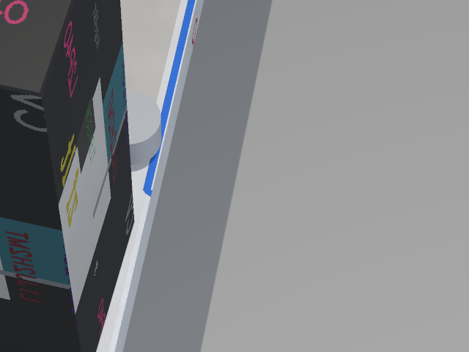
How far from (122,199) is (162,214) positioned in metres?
0.906

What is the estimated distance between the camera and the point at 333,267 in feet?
4.834

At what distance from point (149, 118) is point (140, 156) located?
17mm

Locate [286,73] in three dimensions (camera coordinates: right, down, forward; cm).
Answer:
(5.4, -10.5, 158.0)

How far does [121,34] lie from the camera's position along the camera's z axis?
1.684 feet

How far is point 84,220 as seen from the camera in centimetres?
51.9

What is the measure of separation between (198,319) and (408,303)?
7.89 inches

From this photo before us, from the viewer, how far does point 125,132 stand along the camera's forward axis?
0.565 meters

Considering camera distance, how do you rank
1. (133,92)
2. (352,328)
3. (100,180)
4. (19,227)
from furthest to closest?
(352,328)
(133,92)
(100,180)
(19,227)

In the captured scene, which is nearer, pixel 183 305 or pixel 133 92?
pixel 133 92

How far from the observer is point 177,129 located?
5.065 ft

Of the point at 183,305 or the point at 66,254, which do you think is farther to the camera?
the point at 183,305

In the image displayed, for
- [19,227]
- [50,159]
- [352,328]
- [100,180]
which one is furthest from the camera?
[352,328]

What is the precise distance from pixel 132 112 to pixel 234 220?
2.818ft

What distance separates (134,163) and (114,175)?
0.283 ft

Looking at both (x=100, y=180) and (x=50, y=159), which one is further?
(x=100, y=180)

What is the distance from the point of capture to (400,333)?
1.442 metres

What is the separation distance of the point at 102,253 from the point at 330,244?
0.925 metres

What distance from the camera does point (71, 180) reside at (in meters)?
0.481

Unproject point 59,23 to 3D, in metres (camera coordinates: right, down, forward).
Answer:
(-0.048, -0.042, 0.425)

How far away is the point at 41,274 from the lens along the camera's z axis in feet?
1.694

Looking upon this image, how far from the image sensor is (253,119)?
1.552m

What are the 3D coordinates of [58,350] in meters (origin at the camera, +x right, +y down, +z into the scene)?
(-0.066, 0.065, 0.574)
